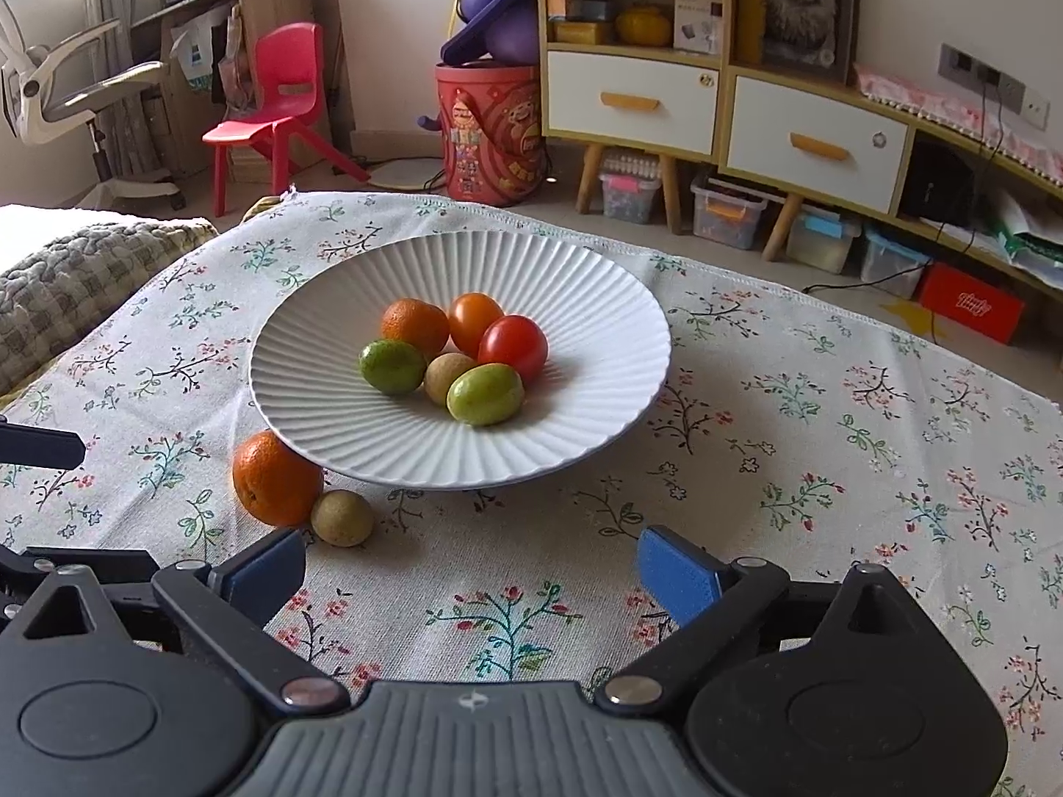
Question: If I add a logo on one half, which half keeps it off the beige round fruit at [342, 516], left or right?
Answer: Right.

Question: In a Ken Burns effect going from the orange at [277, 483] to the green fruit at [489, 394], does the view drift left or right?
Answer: Right.

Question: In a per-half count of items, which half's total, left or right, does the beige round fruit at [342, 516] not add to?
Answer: Right.

